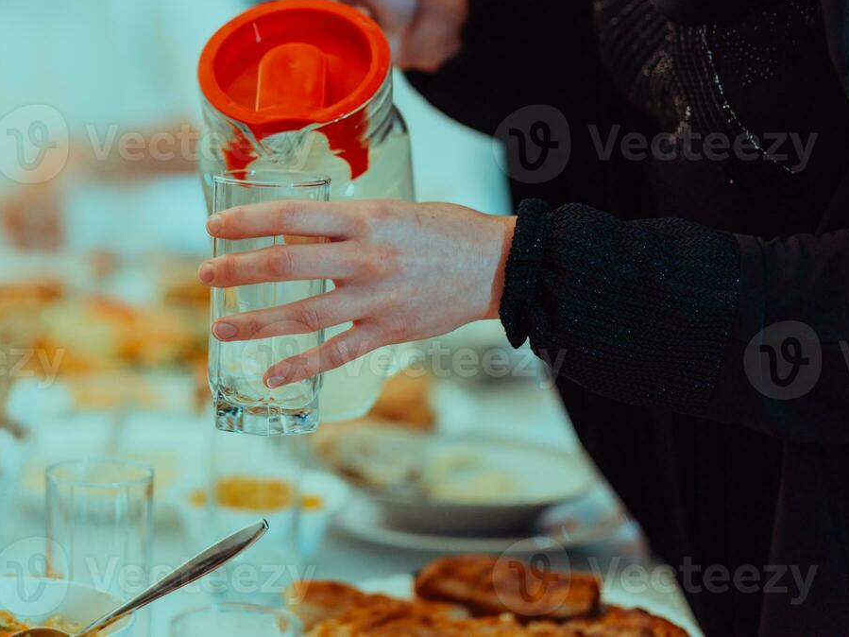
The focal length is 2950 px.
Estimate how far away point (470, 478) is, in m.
2.214
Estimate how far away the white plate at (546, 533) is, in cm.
214.5
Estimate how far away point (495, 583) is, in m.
1.821
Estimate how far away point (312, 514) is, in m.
1.949
